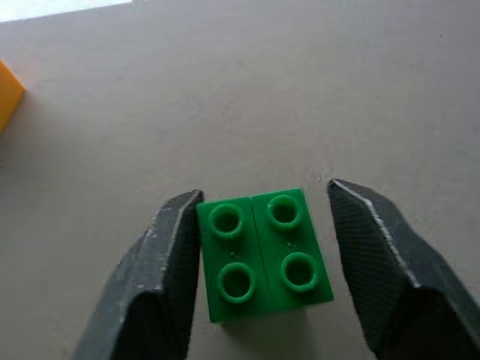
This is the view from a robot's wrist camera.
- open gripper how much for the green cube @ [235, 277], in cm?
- 1.6 cm
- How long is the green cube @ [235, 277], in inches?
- 1.3 in
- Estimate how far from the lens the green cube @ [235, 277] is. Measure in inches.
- 3.2 in
